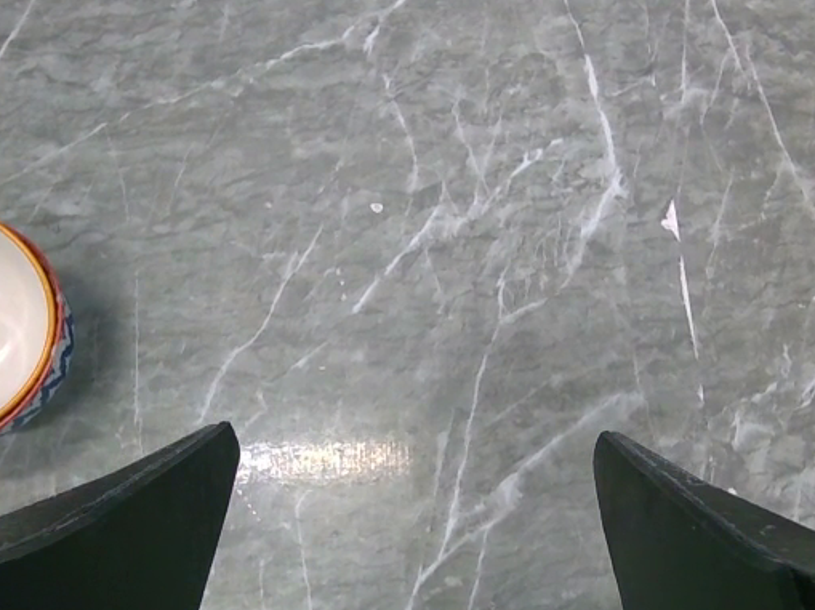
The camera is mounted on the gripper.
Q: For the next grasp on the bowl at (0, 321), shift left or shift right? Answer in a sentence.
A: Measured against the claw, the bowl at (0, 321) lies left.
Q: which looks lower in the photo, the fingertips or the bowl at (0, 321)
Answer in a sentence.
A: The fingertips are lower in the photo.
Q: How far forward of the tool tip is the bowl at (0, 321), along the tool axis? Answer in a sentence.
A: Along the tool axis, the bowl at (0, 321) sits beyond the tool tip by 134 millimeters.
